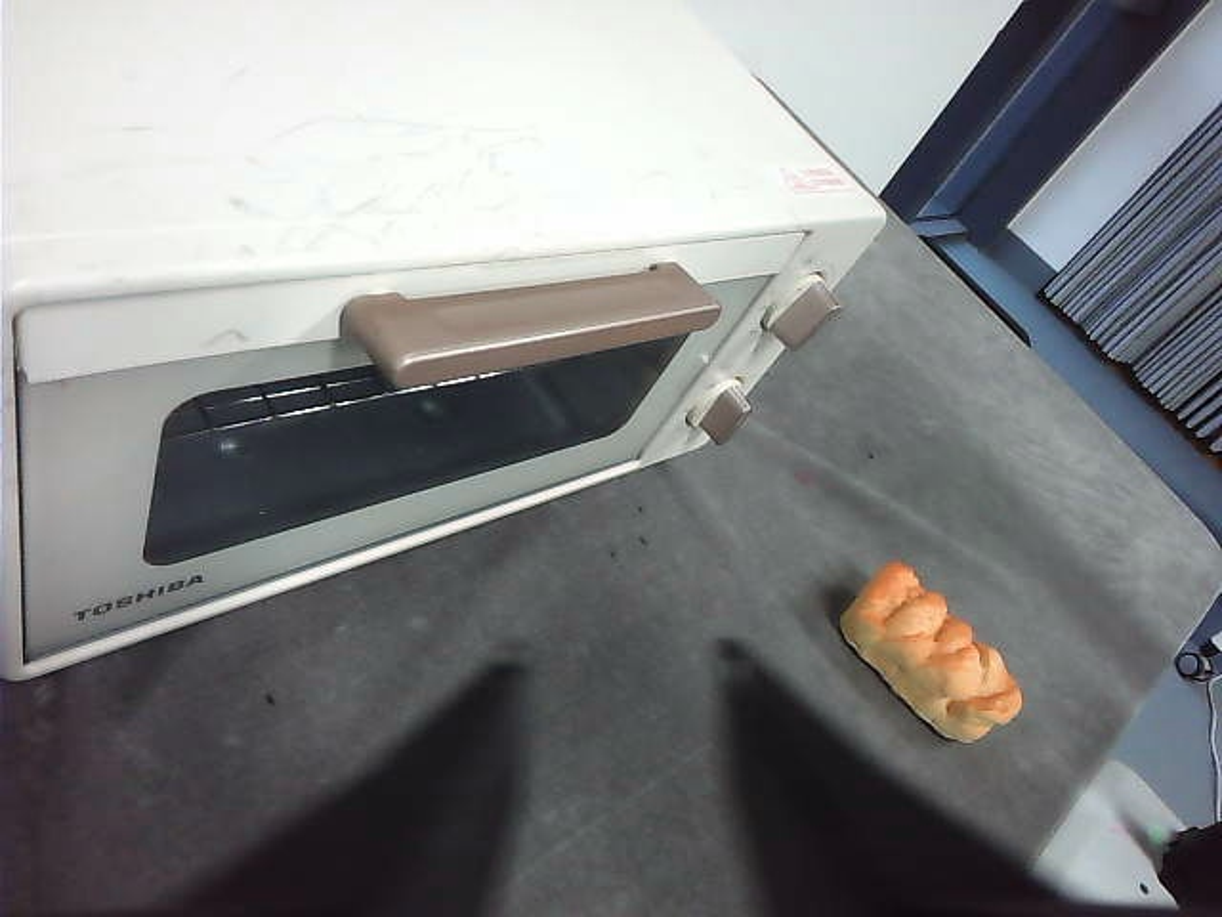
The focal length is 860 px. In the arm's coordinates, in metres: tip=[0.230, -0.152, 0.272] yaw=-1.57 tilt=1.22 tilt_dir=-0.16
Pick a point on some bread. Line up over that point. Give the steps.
Bread: at (934, 648)
Spot straight below the gripper: below the image
Error right in the image ~ 0.274 m
Error up in the image ~ 0.215 m
Image right, in the arm's axes = (cos(yaw), sin(yaw)) = (cos(-1.57), sin(-1.57)) = (0.001, -1.000)
Image up, in the arm's axes = (-sin(yaw), cos(yaw)) = (1.000, 0.001)
Move = error right * image right + error up * image up = 0.274 * (0.001, -1.000) + 0.215 * (1.000, 0.001) = (0.215, -0.274) m
Target = tip + move = (0.230, -0.152) + (0.215, -0.274) = (0.445, -0.426) m
Length of the move = sqrt(0.215**2 + (-0.274)**2) = 0.348 m
Lined up before the move (within 0.02 m)? 0.348 >= 0.02, so no
